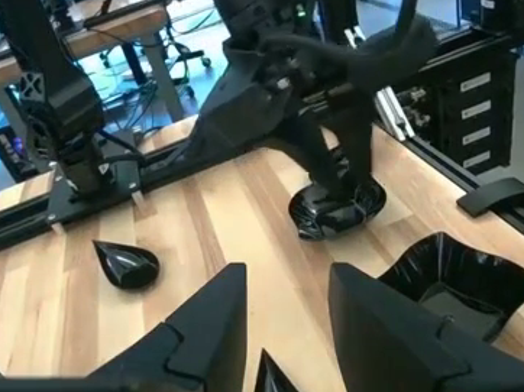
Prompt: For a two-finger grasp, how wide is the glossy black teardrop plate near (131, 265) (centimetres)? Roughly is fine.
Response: The real-world width of the glossy black teardrop plate near (131, 265) is close to 5cm.

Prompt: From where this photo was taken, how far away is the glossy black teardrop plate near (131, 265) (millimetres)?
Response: Along the camera's viewing axis, the glossy black teardrop plate near (131, 265) is 463mm out.

